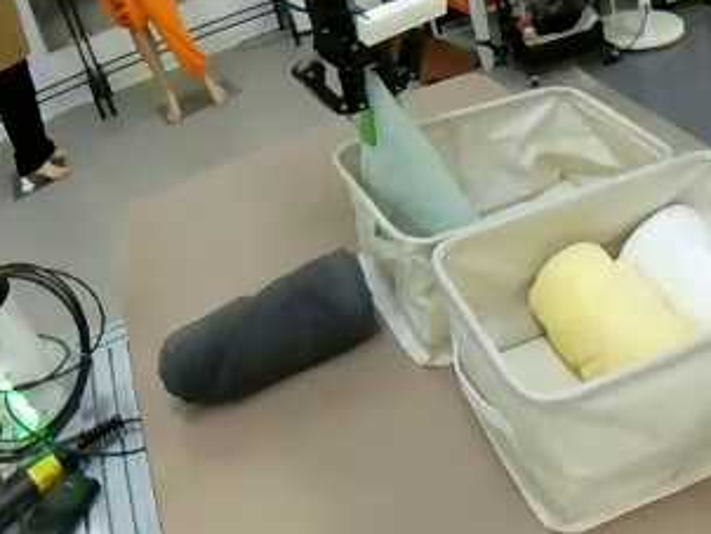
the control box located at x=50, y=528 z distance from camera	90.9 cm.
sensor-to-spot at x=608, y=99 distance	304.5 cm.
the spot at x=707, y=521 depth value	55.6 cm.
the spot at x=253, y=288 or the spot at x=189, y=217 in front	The spot at x=253, y=288.
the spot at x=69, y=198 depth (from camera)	336.5 cm.
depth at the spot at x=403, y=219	82.7 cm.
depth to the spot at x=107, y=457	99.8 cm.
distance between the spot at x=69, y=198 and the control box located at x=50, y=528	265.2 cm.
